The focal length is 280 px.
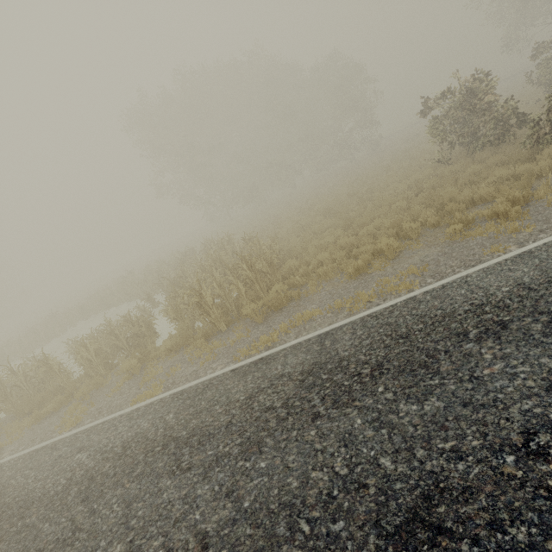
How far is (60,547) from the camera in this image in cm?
397

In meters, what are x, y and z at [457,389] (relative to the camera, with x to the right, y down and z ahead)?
(2.24, 1.40, 3.41)

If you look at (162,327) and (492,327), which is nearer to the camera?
(492,327)

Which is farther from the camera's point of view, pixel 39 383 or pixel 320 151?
pixel 320 151

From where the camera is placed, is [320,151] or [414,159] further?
[320,151]

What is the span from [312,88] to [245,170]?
39.0 ft

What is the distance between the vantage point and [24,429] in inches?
349

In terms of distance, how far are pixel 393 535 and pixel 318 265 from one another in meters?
7.97

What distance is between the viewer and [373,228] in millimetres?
10547

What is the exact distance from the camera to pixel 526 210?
272 inches

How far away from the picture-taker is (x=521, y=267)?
4.91 meters

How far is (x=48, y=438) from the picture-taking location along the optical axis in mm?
7574

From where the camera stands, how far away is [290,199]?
96.7 ft

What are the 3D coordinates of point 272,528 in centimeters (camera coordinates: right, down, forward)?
(-4, 271, 297)

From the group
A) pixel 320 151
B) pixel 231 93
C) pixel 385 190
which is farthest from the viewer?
pixel 320 151

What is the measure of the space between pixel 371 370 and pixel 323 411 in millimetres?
987

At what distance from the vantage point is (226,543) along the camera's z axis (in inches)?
119

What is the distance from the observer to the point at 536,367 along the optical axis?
3.22 m

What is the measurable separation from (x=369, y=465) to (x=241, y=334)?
505cm

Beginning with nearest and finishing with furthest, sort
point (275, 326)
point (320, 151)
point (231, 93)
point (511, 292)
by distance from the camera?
point (511, 292) < point (275, 326) < point (231, 93) < point (320, 151)

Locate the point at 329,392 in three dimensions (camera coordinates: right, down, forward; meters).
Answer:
(0.84, 1.81, 4.28)
